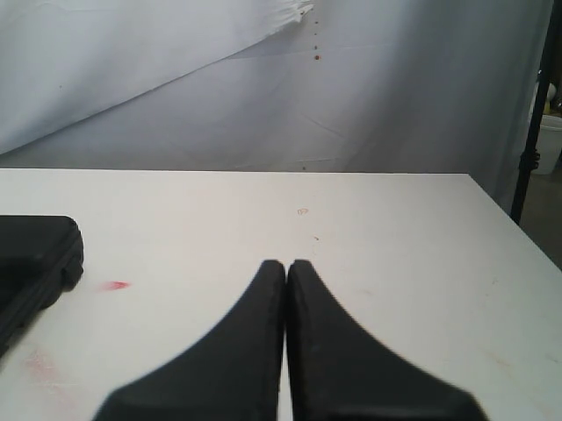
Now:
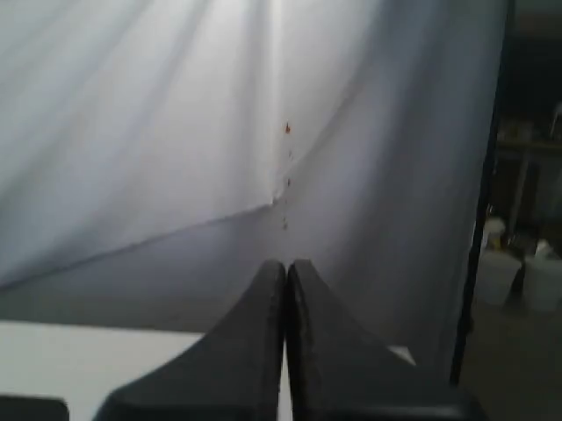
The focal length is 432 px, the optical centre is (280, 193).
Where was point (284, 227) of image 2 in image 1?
[317, 58]
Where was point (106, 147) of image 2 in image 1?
out of view
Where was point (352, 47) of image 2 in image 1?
out of view
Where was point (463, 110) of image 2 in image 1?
out of view
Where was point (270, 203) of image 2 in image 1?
[297, 20]
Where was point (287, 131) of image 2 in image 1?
out of view
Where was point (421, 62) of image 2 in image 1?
out of view
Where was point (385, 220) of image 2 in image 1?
[438, 38]
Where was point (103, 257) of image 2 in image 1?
[116, 108]
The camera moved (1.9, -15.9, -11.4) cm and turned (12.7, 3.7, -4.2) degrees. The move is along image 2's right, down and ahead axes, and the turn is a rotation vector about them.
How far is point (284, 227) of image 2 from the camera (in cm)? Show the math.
In image 1: (317, 58)
Lens distortion: small
Corrected for the turn = (317, 58) rotated by (-12.7, -3.7, 4.2) degrees = (294, 160)
Disparity in y = 160 - 227 = -67 px
Pixels from centre = 160 - 193 = -33 px
Depth = (focal length * move down - pixels from centre * move ahead) / disparity = (432 * (-15.9) - (-33) * (-11.4)) / (-67) = (-6868.8 - 376.2) / (-67) = -7245 / (-67) = 108.1 cm
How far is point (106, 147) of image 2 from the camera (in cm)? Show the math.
In image 1: out of view, so can't triangulate
Estimated depth: about 98.6 cm
